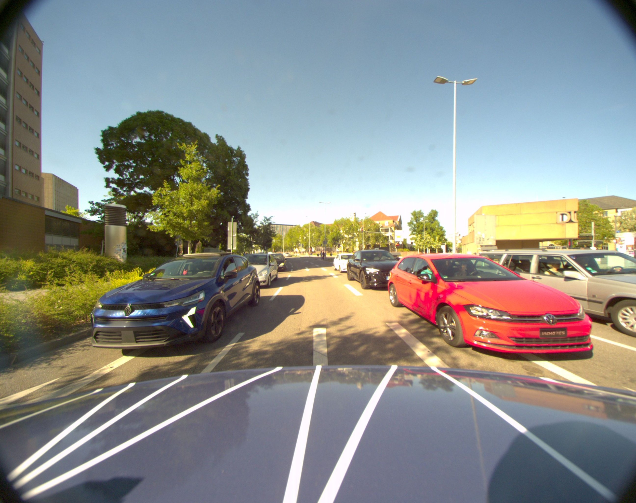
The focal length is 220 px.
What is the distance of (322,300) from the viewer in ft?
25.2

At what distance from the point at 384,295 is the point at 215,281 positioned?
5.81m

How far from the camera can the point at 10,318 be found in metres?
4.06

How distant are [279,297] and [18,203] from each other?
2068 cm

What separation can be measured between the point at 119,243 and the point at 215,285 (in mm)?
13137

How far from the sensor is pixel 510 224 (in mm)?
29012

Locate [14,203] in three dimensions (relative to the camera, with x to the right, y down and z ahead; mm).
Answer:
(-20297, -3361, 14878)

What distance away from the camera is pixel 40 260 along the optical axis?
10.0m

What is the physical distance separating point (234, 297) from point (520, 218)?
36.7 meters

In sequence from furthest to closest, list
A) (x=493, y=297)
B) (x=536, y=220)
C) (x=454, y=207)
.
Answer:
(x=536, y=220), (x=454, y=207), (x=493, y=297)

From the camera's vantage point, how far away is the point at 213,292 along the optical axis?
417cm

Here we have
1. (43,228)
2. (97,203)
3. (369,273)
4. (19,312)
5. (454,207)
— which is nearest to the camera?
(19,312)

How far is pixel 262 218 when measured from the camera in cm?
3292

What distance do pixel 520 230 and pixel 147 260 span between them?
41.9 meters

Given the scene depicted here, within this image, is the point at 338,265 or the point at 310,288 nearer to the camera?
the point at 310,288

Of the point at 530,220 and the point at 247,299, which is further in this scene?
the point at 530,220

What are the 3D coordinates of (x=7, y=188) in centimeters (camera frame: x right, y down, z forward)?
(-4402, -916, 3154)

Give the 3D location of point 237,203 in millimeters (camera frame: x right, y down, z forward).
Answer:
(-11258, -6951, 30615)

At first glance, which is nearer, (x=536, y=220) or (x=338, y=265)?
(x=338, y=265)

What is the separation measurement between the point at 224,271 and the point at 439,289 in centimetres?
473

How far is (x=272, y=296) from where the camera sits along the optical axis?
8.82 metres

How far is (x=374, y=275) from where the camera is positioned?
8.45 metres

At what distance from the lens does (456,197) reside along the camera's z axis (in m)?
13.9
